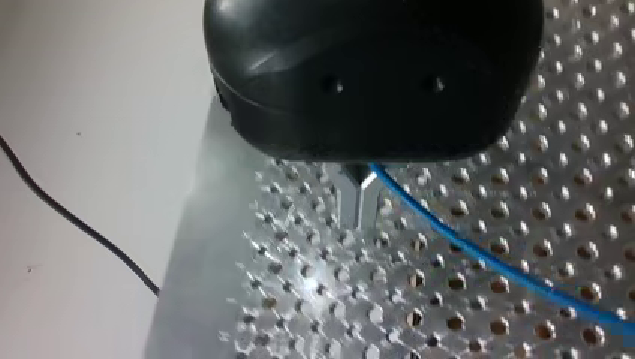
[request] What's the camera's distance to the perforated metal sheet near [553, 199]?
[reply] The depth is 0.235 metres.
